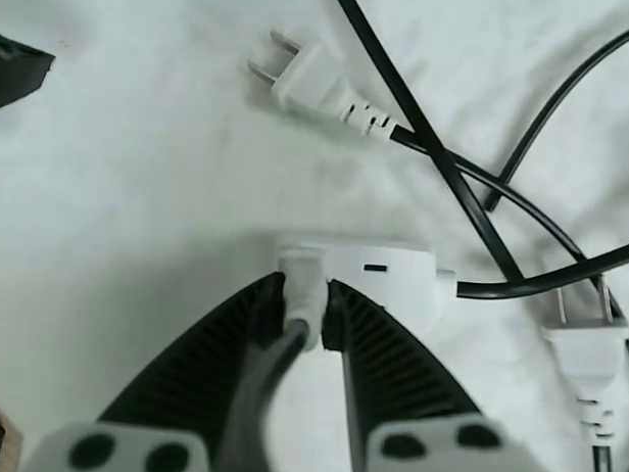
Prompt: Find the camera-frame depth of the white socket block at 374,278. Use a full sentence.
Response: The estimated depth of the white socket block at 374,278 from the camera is 14.5 cm.

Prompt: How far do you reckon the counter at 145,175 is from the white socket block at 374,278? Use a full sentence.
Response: The straight-line distance between the counter at 145,175 and the white socket block at 374,278 is 8.4 cm.

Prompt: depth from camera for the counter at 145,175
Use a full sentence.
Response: Measured from the camera, the counter at 145,175 is 15.7 cm away.

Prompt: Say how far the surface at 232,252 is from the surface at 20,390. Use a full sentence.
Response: The surface at 232,252 and the surface at 20,390 are 8.7 cm apart.

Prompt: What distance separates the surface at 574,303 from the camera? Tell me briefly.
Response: The surface at 574,303 is at a depth of 15.3 cm.

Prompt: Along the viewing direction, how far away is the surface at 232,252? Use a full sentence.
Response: The surface at 232,252 has a depth from the camera of 15.7 cm.

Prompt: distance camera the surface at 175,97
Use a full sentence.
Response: Judging by eye, the surface at 175,97 is 15.7 cm from the camera.

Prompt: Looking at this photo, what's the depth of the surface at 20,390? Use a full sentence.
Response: Measured from the camera, the surface at 20,390 is 16.0 cm away.

